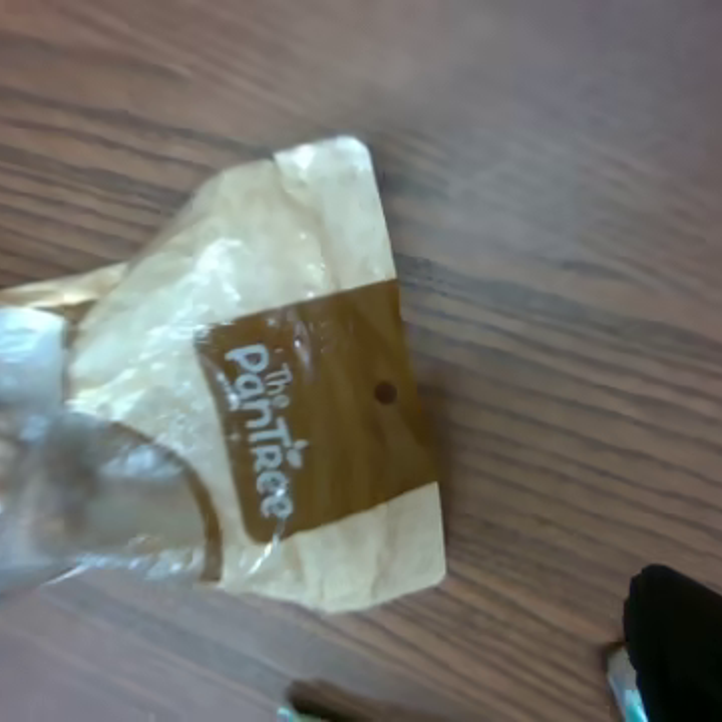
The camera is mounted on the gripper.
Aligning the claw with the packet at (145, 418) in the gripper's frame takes 0.05 m to the left and 0.03 m down.
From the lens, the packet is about 0.21 m away.
